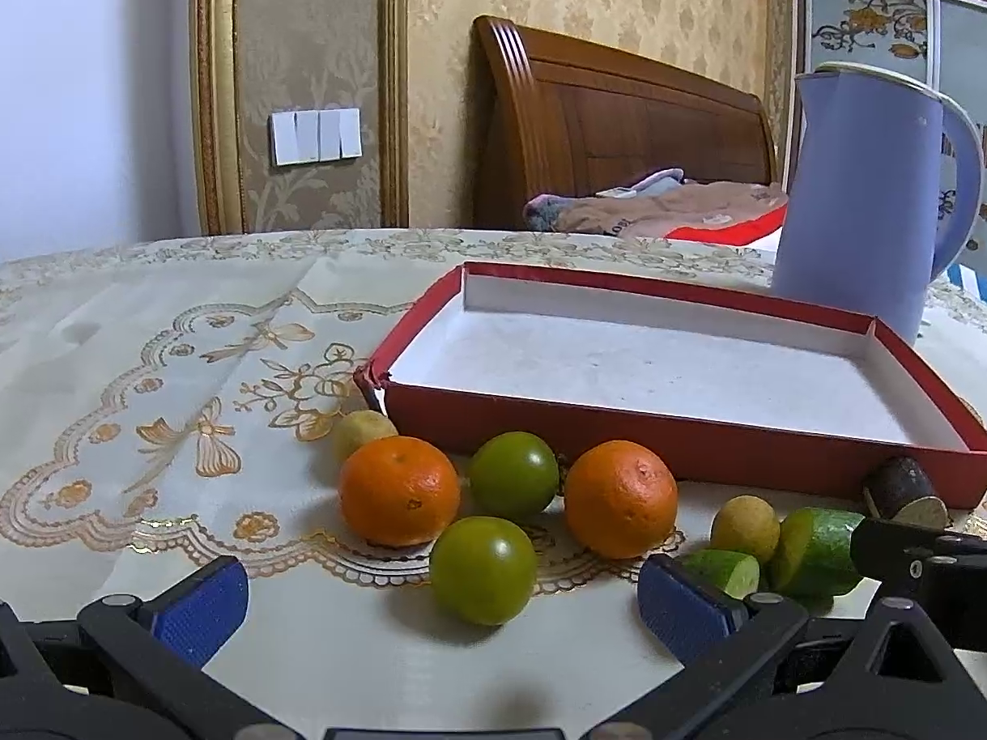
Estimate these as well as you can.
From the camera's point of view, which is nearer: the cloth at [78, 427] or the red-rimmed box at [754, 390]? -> The cloth
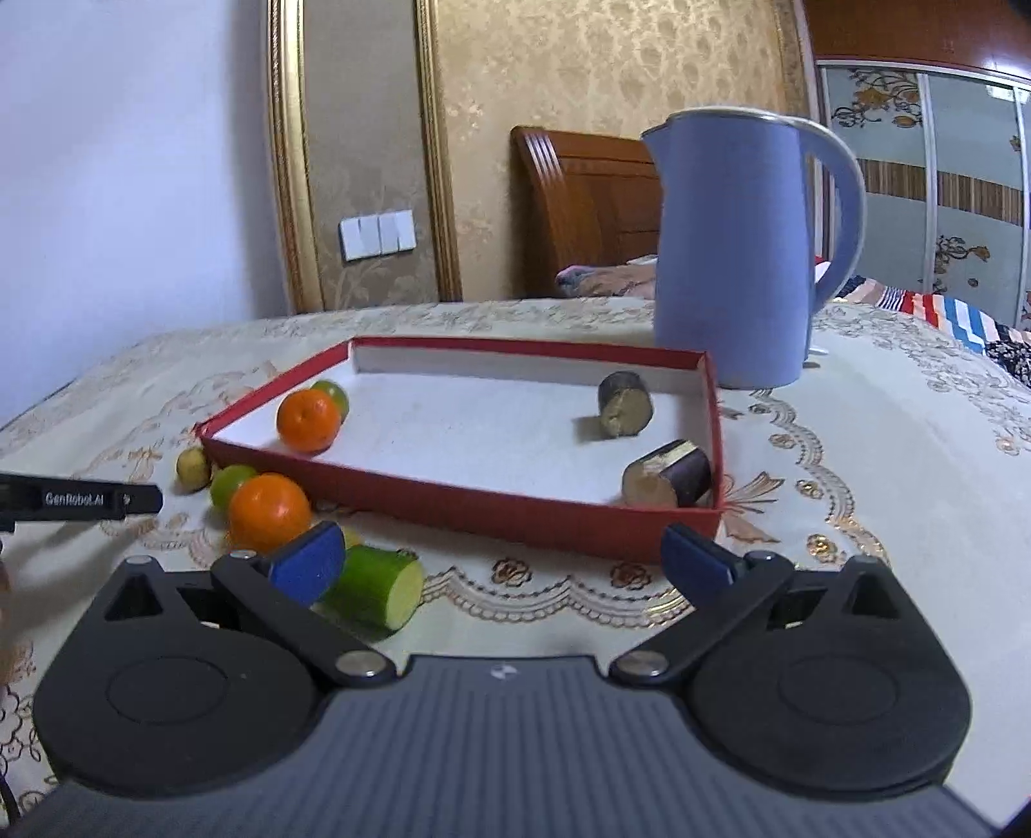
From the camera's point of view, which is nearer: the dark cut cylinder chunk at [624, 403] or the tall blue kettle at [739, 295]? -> The dark cut cylinder chunk
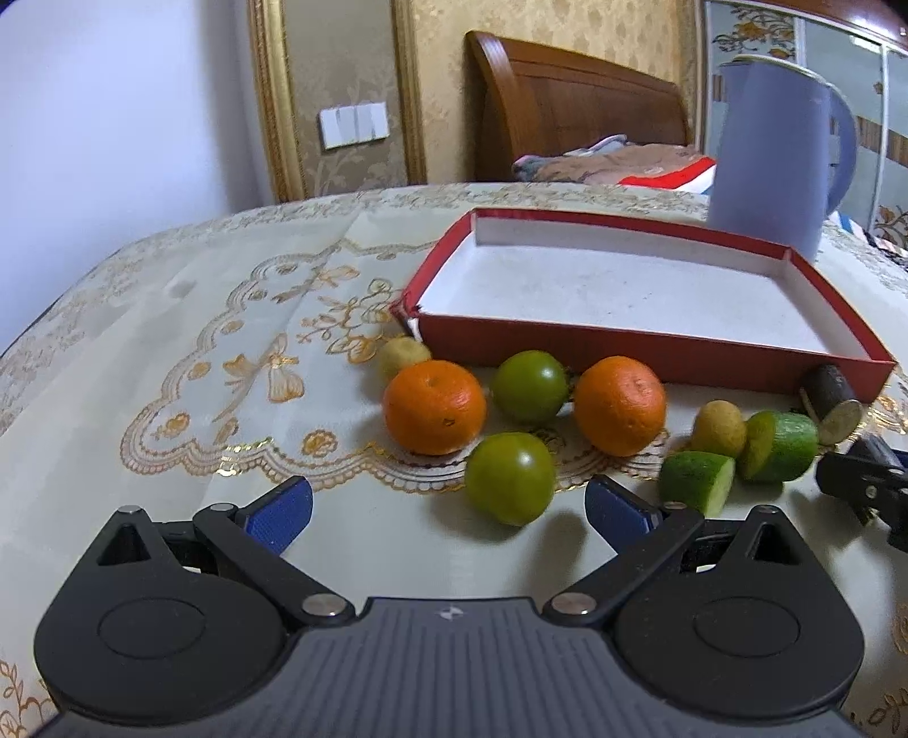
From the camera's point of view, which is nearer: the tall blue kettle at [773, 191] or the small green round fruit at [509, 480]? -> The small green round fruit
